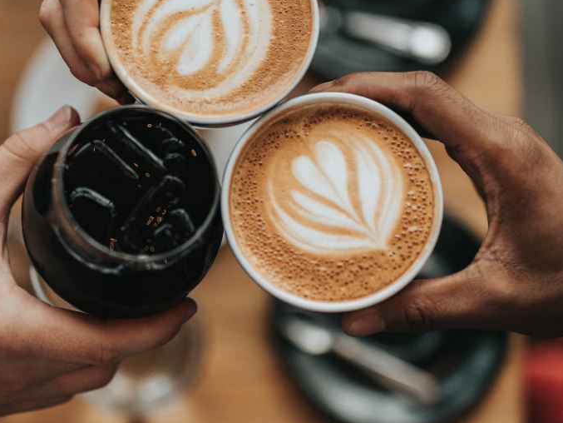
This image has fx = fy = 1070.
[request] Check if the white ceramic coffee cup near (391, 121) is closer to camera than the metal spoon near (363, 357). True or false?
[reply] True.
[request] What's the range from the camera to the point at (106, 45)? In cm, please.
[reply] The point at (106, 45) sits about 48 cm away.
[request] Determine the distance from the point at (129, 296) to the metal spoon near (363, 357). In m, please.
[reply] Somewhere around 0.28 m.
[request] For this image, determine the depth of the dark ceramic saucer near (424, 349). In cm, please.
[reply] About 67 cm.
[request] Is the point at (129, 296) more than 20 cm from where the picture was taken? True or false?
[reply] True.
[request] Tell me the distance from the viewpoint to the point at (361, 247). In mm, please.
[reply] I'd estimate 483 mm.
